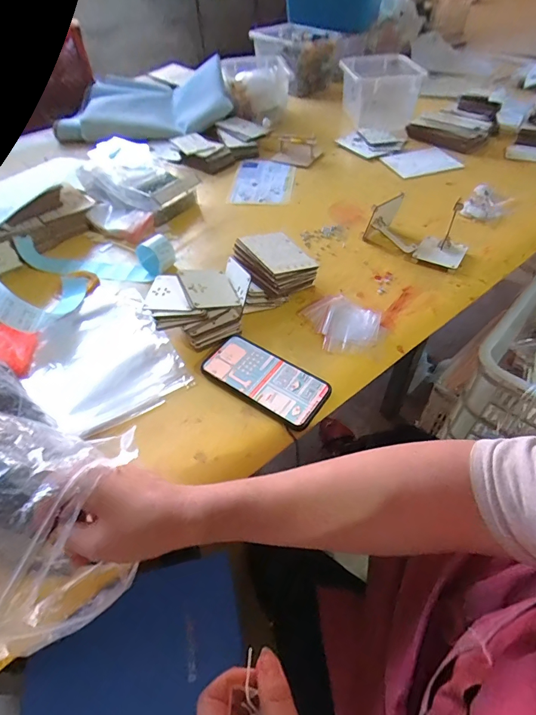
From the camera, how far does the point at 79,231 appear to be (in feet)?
2.497

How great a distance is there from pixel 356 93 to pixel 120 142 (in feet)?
2.081

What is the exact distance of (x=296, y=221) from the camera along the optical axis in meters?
0.806

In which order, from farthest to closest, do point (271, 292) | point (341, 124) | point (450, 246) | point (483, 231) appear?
point (341, 124) > point (483, 231) > point (450, 246) > point (271, 292)

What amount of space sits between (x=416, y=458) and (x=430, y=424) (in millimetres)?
873

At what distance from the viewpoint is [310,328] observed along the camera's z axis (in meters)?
0.575

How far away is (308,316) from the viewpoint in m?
0.588

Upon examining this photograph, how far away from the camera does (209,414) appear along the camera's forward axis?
0.481 meters

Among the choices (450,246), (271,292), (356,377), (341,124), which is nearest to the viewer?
(356,377)

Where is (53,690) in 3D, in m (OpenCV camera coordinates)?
(-0.304, 0.472, 0.559)

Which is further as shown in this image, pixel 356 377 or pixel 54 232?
pixel 54 232

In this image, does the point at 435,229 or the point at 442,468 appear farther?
the point at 435,229

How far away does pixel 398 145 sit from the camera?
968 mm

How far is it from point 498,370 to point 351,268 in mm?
280

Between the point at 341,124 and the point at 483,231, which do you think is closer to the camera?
the point at 483,231

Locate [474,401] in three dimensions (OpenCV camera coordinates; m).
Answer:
(0.359, 0.076, 0.685)

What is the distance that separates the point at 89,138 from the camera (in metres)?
1.090

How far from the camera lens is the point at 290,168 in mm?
947

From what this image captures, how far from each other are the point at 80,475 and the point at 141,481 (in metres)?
0.046

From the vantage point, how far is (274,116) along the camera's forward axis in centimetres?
114.8

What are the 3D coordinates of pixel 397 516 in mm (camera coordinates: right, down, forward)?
(95, 116, 289)

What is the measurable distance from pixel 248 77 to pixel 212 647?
50.06 inches

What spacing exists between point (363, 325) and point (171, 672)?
0.588 metres
